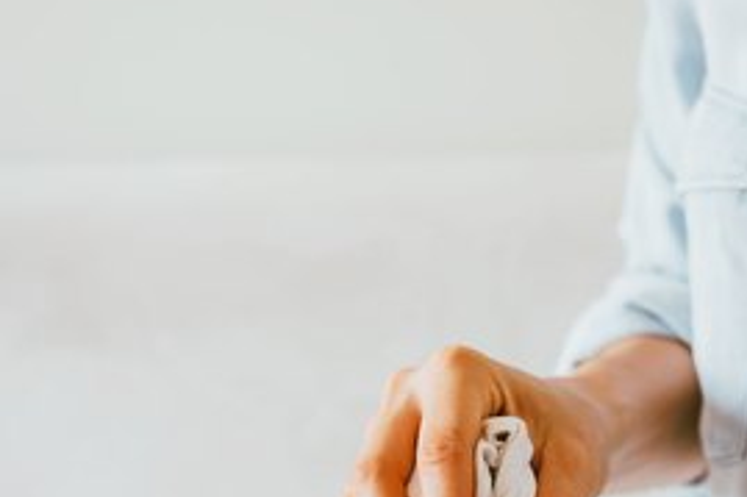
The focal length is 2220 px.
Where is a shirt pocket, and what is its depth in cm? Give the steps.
Position in the image: (728, 256)
Edge pixels: (726, 462), (728, 95)
Span in pixels = sqrt((728 - 726)^2 + (462 - 95)^2) = 367 px
True span: about 15.4 cm
Depth = focal length * true span / span in pixels = 2220 * 15.4 / 367 = 93.2 cm
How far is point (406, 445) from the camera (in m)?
0.832
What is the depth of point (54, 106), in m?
1.199
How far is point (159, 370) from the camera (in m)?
1.111
